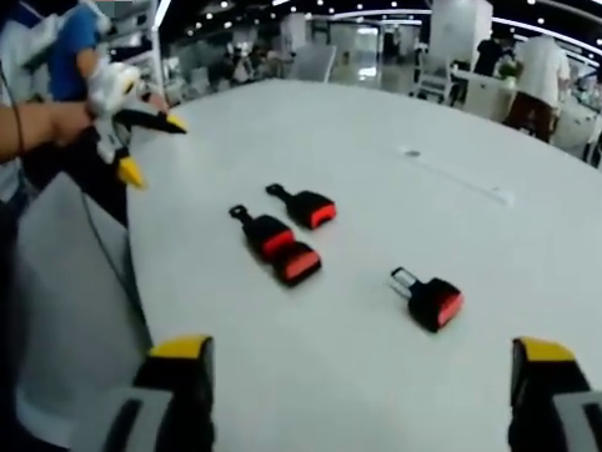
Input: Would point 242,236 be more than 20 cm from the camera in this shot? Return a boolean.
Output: True
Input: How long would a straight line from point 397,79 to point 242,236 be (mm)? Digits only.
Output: 5179
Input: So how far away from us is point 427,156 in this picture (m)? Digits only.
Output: 0.564
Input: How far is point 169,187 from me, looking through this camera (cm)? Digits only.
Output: 57.3
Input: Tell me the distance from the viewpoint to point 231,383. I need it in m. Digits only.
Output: 0.224
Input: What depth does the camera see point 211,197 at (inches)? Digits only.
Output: 19.8
